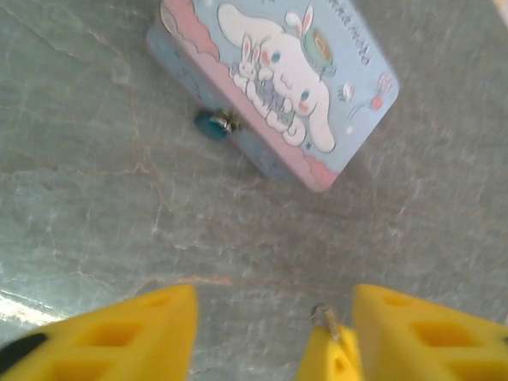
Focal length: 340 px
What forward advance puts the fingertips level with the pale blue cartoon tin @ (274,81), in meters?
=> 0.171m
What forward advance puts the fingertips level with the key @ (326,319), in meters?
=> 0.042m
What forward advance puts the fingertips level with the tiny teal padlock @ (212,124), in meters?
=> 0.186m
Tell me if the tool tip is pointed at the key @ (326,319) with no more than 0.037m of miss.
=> No
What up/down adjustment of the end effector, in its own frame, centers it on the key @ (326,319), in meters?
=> Down 0.055m
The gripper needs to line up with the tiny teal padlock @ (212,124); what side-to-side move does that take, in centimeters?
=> Left 4.9cm
